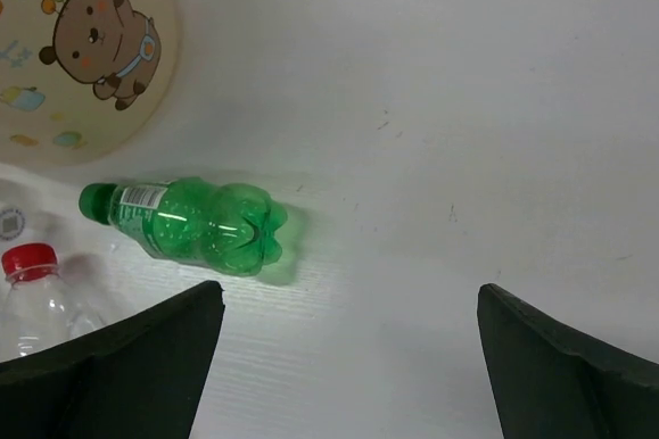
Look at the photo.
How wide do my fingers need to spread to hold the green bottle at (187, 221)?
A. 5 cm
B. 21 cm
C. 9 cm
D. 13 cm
A. 5 cm
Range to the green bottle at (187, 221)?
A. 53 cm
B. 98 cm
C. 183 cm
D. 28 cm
D. 28 cm
